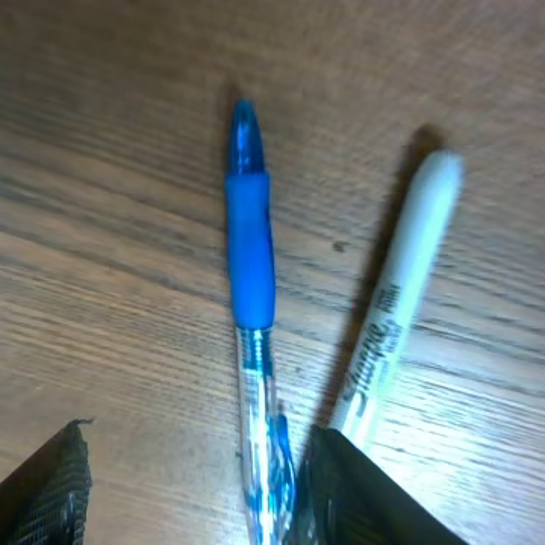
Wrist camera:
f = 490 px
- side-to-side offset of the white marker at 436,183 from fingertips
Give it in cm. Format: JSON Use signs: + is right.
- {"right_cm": 5.7}
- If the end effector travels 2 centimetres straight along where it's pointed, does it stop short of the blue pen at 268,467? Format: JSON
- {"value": true}
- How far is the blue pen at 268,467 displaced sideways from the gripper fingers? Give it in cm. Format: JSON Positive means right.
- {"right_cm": 2.1}
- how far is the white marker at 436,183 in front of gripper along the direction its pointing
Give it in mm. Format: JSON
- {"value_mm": 46}
